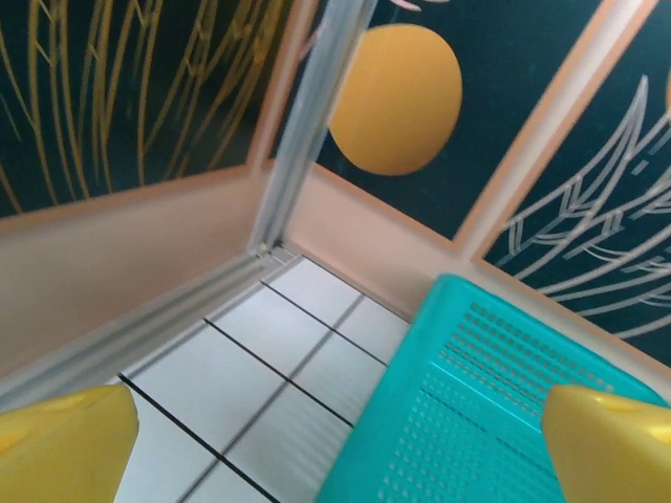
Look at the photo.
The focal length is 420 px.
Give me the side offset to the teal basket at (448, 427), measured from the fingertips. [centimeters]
11.2 cm right
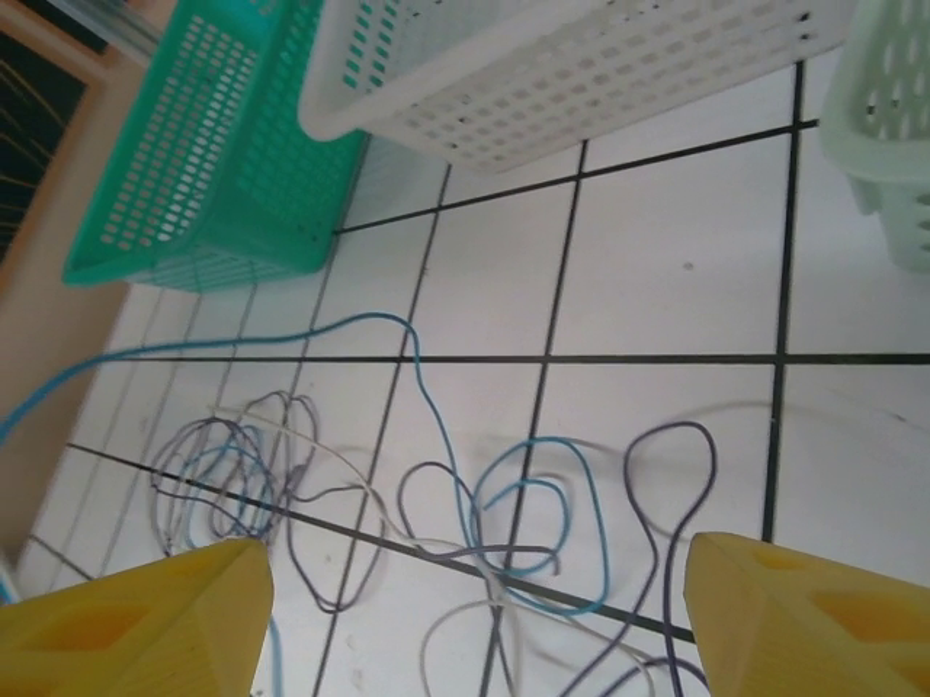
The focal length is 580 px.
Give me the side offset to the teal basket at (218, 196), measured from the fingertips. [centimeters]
14.2 cm left
